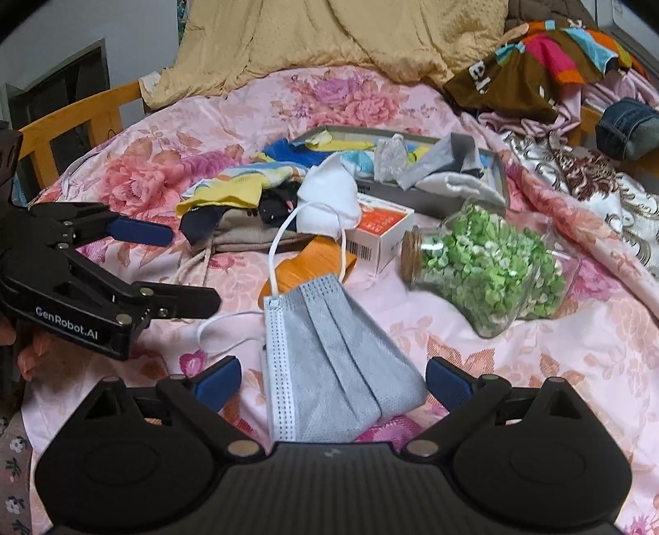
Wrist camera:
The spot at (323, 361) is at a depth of 140 millimeters.
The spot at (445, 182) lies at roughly 285 millimeters from the camera.
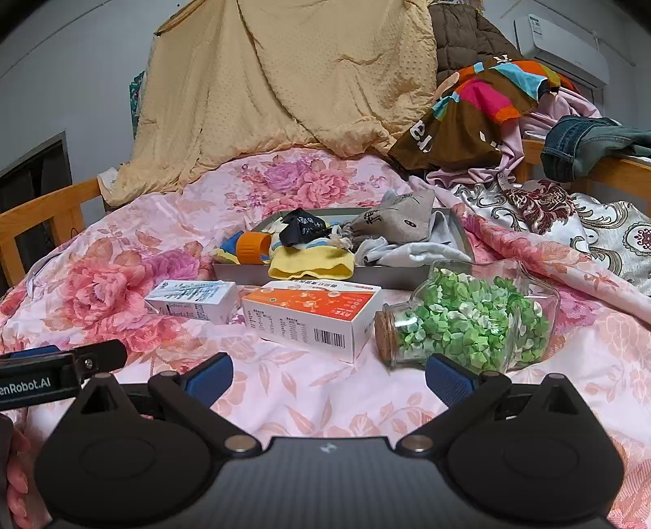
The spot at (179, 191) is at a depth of 800 millimeters.
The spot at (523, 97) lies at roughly 508 millimeters from the camera.
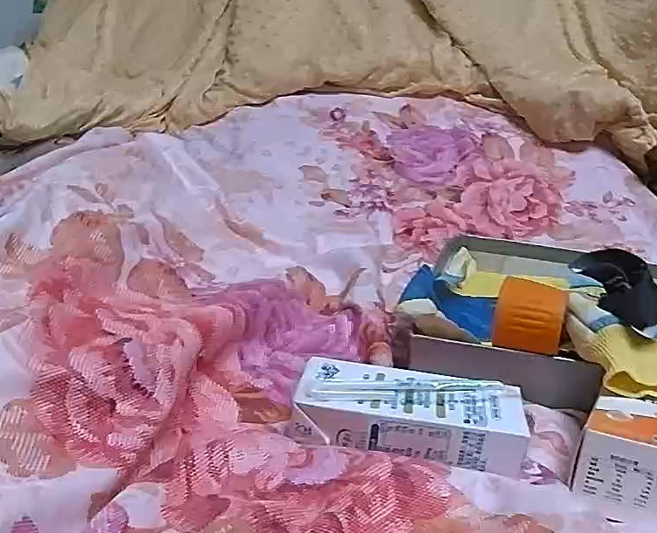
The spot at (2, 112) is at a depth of 674 millimeters.
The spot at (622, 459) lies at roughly 273 millimeters from the camera.
